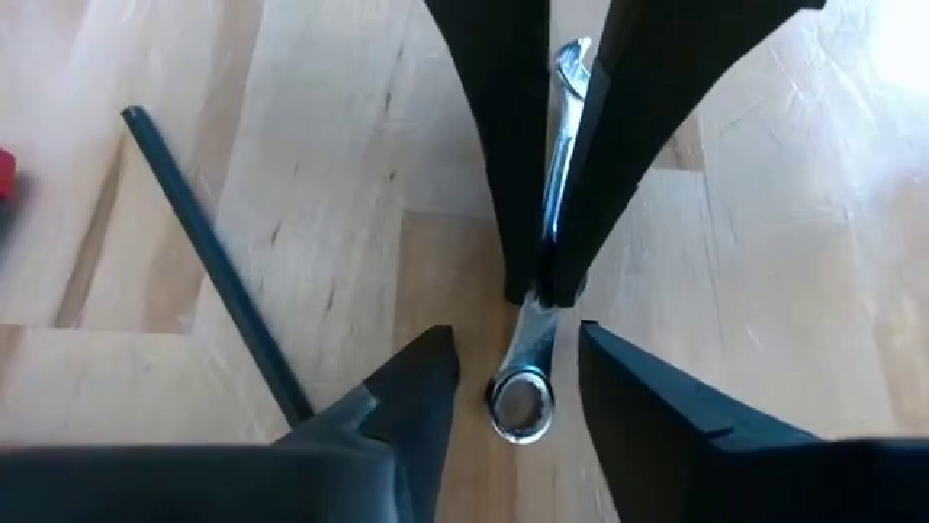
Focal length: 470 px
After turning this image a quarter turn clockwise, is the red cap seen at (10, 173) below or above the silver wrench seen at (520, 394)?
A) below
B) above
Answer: B)
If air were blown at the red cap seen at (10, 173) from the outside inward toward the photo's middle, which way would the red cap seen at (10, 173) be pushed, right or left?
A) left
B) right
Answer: B)
